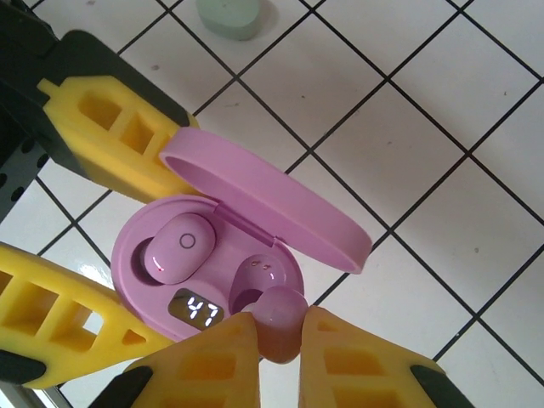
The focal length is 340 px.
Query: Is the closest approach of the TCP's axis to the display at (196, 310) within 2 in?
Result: Yes
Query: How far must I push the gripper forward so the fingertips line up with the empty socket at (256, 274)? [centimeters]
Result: Around 1.6 cm
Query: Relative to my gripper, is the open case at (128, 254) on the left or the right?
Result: Left
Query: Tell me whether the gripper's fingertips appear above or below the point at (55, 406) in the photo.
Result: Above
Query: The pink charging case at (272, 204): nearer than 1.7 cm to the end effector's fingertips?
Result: No
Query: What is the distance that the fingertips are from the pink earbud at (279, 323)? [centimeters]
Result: Around 1.4 cm
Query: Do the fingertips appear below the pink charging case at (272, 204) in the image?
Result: Yes
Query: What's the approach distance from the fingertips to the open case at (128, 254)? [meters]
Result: Around 0.009 m
